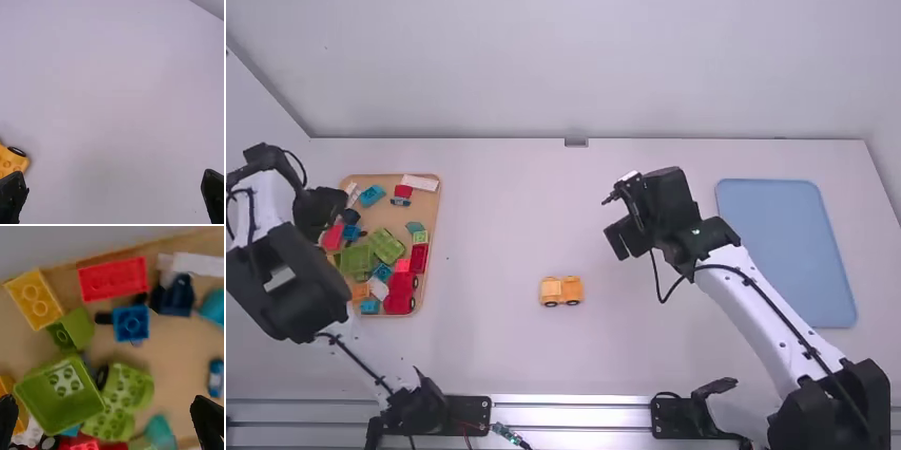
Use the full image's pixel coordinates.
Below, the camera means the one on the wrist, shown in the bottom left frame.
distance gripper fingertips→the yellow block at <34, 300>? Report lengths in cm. Estimated at 12 cm.
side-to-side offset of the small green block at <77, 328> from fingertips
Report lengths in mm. 24 mm left, more or less.
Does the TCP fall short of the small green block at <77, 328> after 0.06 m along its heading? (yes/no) yes
